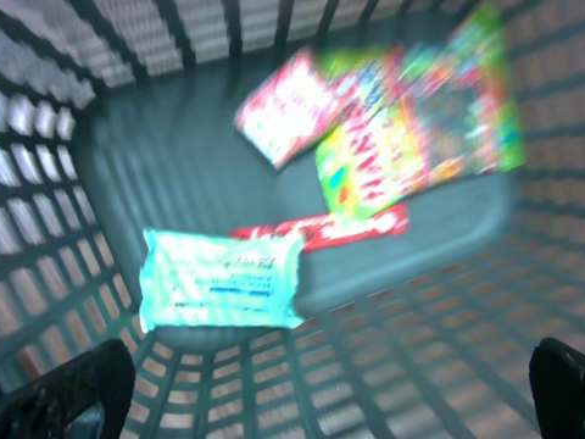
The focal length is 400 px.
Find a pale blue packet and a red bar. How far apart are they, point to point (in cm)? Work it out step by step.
Pale blue packet: at (223, 281), depth ~ 31.8 cm
Red bar: at (324, 228), depth ~ 34.0 cm
Gap in the image plane ~ 9.1 cm
Depth gap = 34.0 - 31.8 = 2.2 cm
Total distance = sqrt(gap in the image plane**2 + depth gap**2) = sqrt(9.1**2 + 2.2**2) = 9.4 cm
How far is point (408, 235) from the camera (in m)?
0.36
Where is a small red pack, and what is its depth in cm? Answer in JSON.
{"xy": [289, 107], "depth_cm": 30.4}
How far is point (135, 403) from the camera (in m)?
0.26
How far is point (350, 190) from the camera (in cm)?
33.1
